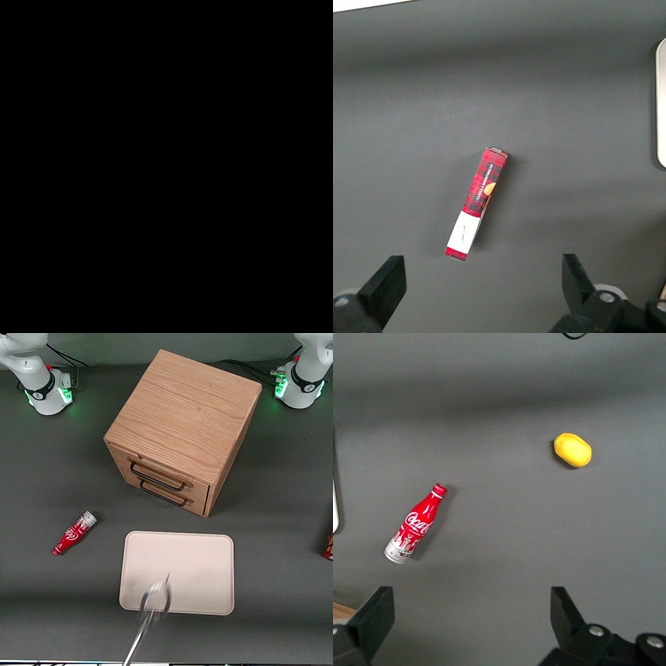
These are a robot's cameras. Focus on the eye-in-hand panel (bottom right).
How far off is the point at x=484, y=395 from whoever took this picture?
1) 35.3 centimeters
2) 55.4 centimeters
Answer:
2) 55.4 centimeters
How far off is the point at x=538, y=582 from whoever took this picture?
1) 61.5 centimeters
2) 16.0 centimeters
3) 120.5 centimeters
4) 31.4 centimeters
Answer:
1) 61.5 centimeters
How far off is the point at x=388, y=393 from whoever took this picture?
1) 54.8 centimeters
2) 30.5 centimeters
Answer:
1) 54.8 centimeters
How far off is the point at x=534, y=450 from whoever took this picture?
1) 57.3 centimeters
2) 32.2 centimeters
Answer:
1) 57.3 centimeters
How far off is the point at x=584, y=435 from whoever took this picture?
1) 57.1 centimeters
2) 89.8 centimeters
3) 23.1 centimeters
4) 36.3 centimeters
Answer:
1) 57.1 centimeters
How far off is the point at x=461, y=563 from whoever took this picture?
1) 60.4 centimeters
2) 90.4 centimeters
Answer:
1) 60.4 centimeters
